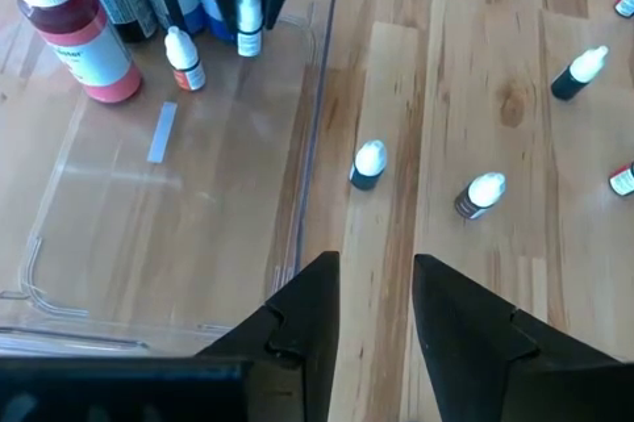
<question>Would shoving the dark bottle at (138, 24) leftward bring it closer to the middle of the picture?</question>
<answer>no</answer>
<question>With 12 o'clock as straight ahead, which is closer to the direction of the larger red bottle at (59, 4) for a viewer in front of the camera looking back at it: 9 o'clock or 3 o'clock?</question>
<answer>3 o'clock</answer>
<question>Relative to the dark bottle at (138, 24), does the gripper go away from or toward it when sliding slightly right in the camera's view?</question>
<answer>away from</answer>
